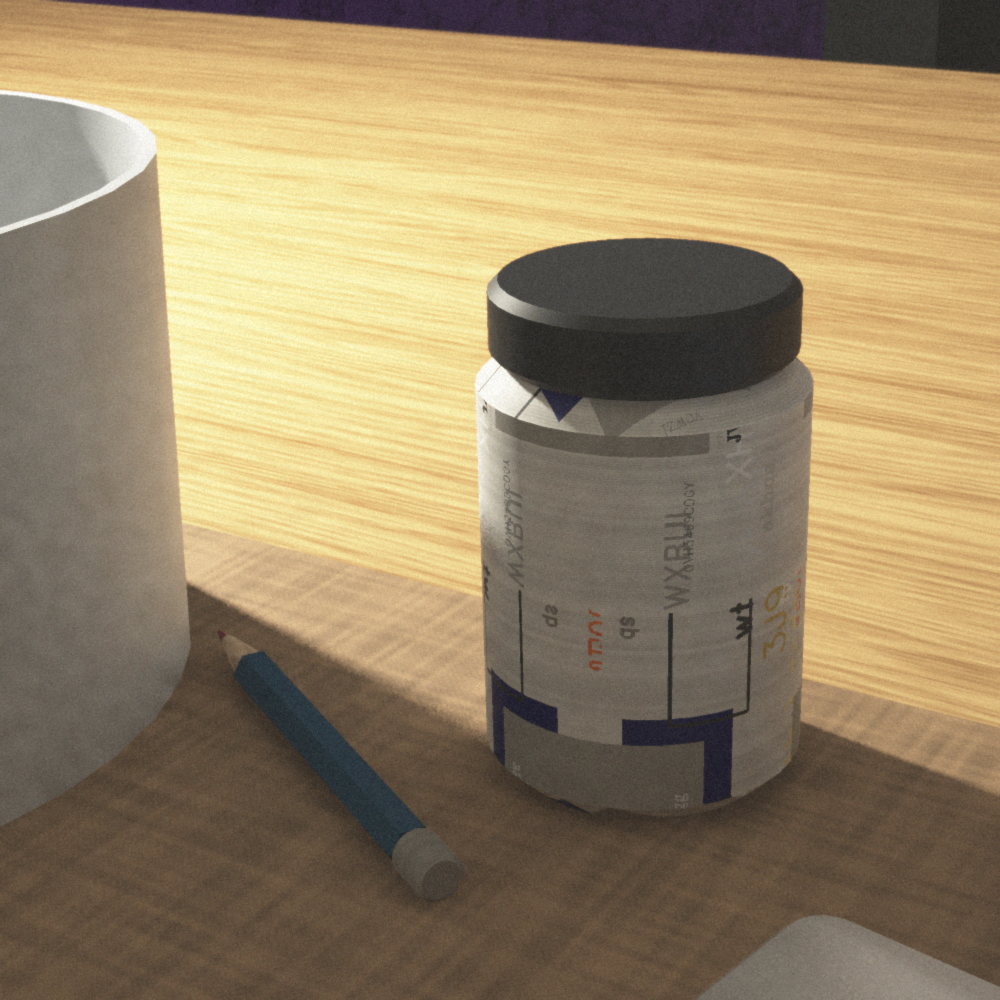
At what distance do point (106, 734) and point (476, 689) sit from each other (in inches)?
3.17

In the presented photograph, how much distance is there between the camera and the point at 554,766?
1.183ft

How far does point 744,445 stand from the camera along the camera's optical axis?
334 millimetres

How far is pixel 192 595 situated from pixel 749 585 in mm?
170

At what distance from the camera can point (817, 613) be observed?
1.471ft

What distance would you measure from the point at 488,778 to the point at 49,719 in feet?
0.287

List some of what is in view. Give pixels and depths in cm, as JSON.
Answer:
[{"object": "jar", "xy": [644, 522], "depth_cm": 33.5}]

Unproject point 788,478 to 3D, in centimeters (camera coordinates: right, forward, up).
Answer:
(5.2, 34.5, 0.4)

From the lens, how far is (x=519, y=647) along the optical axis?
35.8 cm

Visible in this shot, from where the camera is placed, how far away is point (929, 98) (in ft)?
3.379

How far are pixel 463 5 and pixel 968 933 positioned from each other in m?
2.736

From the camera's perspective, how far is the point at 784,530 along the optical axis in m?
0.348

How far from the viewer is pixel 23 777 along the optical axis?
14.59 inches

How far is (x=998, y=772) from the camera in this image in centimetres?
37.8

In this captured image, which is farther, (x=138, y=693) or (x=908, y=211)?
(x=908, y=211)

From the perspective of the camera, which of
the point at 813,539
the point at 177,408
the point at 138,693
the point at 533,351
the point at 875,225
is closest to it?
the point at 533,351

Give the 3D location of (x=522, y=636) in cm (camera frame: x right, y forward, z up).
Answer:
(0.4, 35.6, -2.6)

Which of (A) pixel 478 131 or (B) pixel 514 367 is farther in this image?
(A) pixel 478 131
